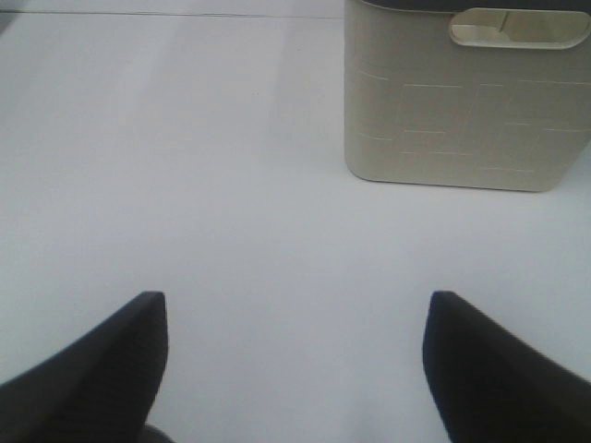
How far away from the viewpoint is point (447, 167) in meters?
0.45

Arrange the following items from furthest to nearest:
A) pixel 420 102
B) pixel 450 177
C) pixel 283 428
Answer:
pixel 450 177 → pixel 420 102 → pixel 283 428

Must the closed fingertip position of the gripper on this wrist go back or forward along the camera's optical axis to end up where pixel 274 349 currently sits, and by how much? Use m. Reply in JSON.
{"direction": "forward", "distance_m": 0.249}

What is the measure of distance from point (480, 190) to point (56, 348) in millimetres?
412

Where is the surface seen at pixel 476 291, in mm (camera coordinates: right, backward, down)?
(156, -402, 74)

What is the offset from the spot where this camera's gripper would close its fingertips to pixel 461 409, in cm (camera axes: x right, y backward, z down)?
(3.5, 2.1, 1.2)

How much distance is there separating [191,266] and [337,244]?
0.444 feet

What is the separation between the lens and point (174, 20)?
0.69 m

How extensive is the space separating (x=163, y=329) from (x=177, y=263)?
1.025 feet

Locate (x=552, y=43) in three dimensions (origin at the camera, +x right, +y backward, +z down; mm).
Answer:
(184, -334, -116)

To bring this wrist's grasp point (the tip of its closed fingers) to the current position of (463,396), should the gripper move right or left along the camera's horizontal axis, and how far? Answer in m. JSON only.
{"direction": "right", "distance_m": 0.035}

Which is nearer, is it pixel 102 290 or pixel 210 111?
pixel 102 290

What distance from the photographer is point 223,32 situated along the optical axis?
2.183ft

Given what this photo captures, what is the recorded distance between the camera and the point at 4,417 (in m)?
0.07

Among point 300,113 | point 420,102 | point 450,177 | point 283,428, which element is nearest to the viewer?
point 283,428

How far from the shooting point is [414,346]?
0.37 m

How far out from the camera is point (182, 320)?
1.260 ft

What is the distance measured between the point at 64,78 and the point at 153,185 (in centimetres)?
23.7

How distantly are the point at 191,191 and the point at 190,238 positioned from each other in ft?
0.20

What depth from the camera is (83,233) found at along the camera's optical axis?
44.1cm

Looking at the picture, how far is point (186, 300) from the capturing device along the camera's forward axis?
39.6cm

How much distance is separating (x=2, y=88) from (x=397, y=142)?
494mm

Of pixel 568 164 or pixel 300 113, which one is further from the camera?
pixel 300 113

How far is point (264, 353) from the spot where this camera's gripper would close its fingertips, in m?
0.26

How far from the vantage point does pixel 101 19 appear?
68.8cm

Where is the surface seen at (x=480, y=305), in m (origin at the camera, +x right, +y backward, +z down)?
(0.156, -0.393, 0.084)
